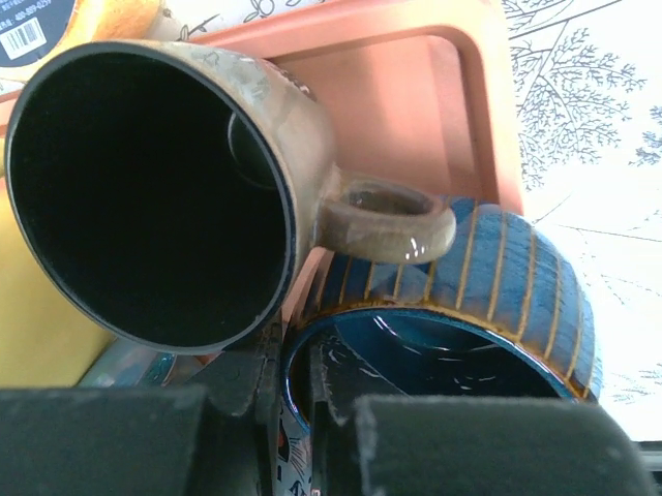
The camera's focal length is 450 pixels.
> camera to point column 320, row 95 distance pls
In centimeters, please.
Approximately 16.3 cm.
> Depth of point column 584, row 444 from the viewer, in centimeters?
It's about 3.2 cm away.
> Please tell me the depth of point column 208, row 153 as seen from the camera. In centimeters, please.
Approximately 15.7 cm.
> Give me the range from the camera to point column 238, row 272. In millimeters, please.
I'd say 126 mm.
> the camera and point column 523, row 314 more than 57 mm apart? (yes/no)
yes
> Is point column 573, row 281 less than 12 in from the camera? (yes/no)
yes
